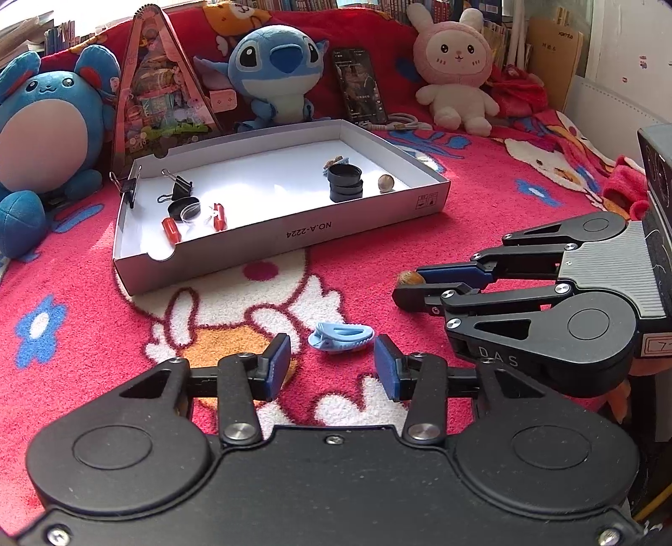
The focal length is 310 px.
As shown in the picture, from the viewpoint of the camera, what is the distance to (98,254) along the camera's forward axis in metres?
0.232

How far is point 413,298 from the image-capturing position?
0.621ft

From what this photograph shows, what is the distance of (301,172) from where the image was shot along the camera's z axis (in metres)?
0.354

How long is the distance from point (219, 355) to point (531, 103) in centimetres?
76.7

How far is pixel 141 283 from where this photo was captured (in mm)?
195

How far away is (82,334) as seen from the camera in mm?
168

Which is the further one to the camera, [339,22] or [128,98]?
[339,22]

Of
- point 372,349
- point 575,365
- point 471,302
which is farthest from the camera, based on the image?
point 372,349

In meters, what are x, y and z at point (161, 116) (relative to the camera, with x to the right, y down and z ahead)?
(-0.244, -0.210, 0.358)

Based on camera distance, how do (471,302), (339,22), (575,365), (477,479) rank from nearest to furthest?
(477,479) → (575,365) → (471,302) → (339,22)

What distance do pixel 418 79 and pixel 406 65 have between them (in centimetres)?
4.0

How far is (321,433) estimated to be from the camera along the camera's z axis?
2.40 inches

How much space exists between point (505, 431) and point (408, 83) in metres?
0.672

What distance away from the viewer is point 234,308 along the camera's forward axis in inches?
7.81

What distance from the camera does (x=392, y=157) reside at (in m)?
0.356

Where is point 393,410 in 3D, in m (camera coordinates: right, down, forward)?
(0.031, 0.077, 0.150)

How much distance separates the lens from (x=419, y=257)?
250 mm

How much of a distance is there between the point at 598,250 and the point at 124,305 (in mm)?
303

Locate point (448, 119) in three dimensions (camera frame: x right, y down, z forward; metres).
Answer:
(0.216, -0.274, 0.518)

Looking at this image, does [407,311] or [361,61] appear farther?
[361,61]

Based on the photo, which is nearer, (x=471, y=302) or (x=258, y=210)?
(x=471, y=302)

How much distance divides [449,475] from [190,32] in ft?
1.937

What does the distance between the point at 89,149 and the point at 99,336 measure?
0.302 meters
